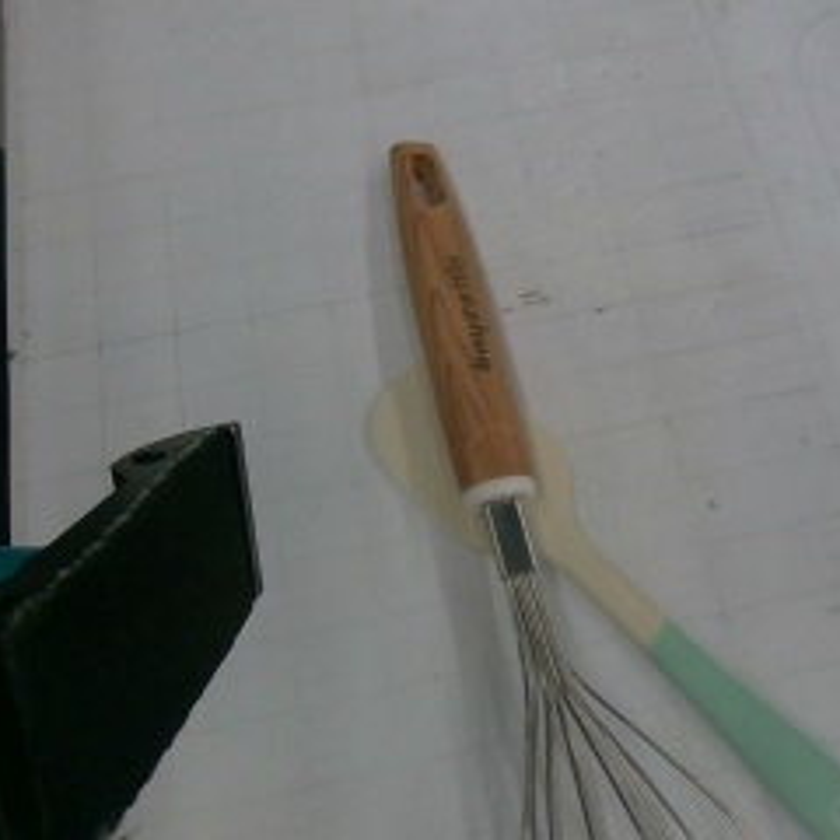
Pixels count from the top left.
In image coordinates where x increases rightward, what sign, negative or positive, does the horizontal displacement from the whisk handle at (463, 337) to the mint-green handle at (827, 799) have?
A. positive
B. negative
A.
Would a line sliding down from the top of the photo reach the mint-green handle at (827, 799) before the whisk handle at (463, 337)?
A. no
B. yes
A.
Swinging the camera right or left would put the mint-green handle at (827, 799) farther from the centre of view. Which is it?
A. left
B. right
A.
